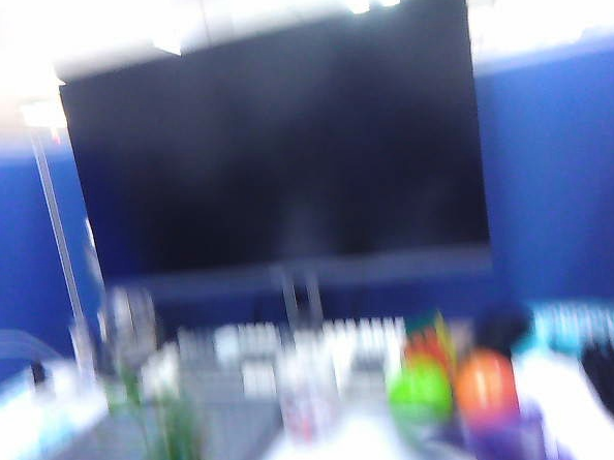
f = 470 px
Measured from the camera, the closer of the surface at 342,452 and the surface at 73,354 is the surface at 342,452.
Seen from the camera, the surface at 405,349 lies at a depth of 0.66m.
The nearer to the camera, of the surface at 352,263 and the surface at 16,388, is the surface at 352,263.
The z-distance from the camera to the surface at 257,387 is 0.68m.
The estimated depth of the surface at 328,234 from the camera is 0.68m.
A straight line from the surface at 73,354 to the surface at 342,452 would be 0.70m long.
